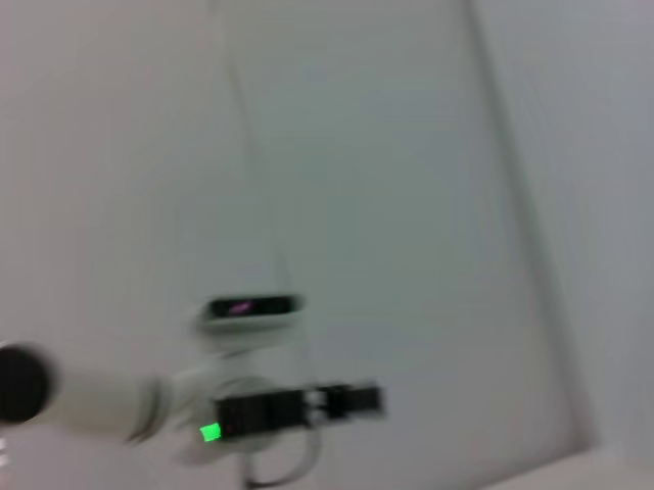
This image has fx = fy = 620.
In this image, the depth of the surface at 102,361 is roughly 752 millimeters.
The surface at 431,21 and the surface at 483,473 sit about 626 millimeters from each other.
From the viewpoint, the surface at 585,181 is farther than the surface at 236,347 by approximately 176 millimeters.
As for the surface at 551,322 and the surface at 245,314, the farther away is the surface at 551,322.
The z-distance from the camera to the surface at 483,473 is 856 millimeters.
